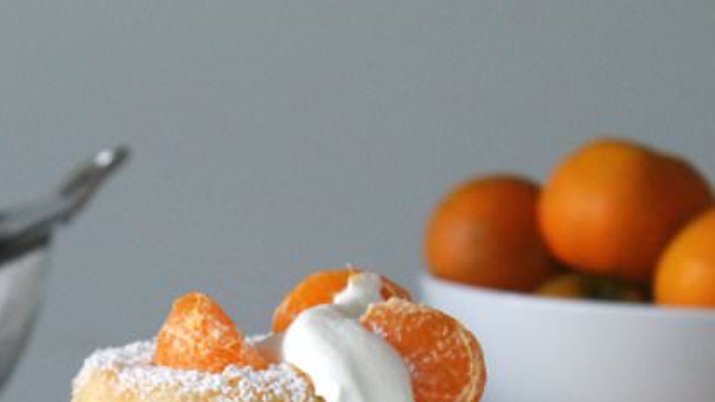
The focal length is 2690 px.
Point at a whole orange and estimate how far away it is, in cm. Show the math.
Location: (490, 235)
Edge pixels: (428, 223), (547, 249)
Apparent size = √((547 − 428)² + (249 − 223)²) = 122 px
True size ≈ 4.6 cm
Depth = focal length × true size / apparent size = 2690 × 4.6 / 122 = 101.4 cm
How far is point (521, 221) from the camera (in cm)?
102.6
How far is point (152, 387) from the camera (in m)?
0.70
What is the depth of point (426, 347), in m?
0.70
